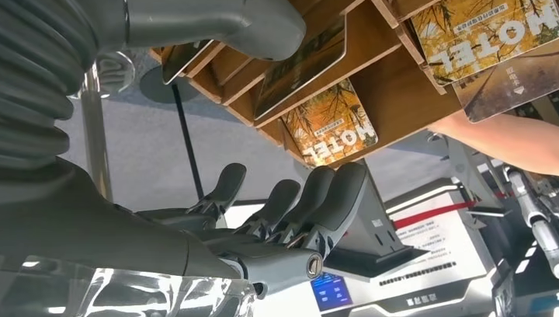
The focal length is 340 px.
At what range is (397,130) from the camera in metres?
0.191

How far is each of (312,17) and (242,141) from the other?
1.977 m

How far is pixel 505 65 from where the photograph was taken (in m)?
0.158

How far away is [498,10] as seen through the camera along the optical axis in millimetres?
142

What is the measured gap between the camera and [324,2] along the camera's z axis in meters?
0.150

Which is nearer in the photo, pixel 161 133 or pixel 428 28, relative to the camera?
pixel 428 28

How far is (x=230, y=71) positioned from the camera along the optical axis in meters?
0.184

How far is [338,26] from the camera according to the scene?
14.1cm

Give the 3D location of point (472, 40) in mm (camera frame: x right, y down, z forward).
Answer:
(87, -53, 147)

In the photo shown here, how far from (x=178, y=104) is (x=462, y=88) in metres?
1.545

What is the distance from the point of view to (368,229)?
4.004 feet

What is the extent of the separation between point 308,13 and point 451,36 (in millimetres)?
66

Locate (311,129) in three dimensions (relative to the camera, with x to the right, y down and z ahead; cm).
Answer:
(2.1, -1.8, 21.4)

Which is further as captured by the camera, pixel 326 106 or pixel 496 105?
pixel 326 106

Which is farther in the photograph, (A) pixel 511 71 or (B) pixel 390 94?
(B) pixel 390 94

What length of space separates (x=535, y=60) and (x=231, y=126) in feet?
5.936

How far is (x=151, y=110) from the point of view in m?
1.592

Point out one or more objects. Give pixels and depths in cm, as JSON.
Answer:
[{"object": "cards", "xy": [492, 17], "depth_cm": 14.3}]
